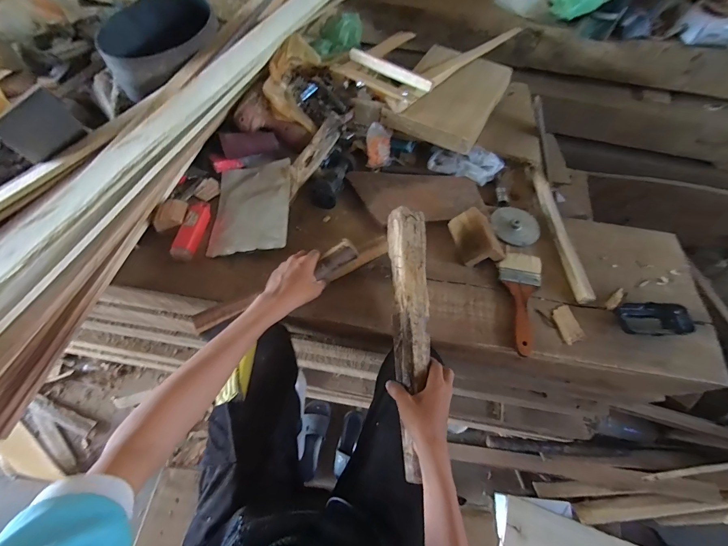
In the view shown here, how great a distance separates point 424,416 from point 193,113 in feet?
1.949

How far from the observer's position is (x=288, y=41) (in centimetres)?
66.8

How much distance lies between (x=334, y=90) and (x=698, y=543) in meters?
1.416

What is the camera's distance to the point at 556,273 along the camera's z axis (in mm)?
566

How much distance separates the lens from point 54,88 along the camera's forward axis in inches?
26.45

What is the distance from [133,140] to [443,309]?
0.575 m

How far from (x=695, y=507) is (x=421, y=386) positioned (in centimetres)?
96.9

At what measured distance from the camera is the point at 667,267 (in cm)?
57.6

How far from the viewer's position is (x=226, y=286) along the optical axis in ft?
1.725

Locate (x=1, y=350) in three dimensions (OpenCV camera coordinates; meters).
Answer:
(-0.484, 0.104, 0.423)

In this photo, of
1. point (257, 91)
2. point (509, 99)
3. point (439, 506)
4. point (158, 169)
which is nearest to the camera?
point (439, 506)

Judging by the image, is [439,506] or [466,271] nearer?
[439,506]

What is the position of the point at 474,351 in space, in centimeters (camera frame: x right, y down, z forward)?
(18.2, 12.9, 52.2)

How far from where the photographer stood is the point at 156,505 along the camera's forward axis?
508 millimetres

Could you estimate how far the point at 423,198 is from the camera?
62.5cm

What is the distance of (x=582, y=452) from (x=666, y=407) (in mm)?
260

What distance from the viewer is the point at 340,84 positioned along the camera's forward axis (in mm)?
668

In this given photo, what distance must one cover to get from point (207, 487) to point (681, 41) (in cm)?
135.2

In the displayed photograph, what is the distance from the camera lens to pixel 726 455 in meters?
0.775

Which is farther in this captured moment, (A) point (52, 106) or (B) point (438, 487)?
(A) point (52, 106)

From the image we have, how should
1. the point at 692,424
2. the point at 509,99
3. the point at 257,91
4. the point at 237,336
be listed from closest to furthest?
the point at 237,336
the point at 257,91
the point at 509,99
the point at 692,424

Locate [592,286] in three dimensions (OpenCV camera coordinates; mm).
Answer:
(399, 23, 553)

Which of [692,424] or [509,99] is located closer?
[509,99]
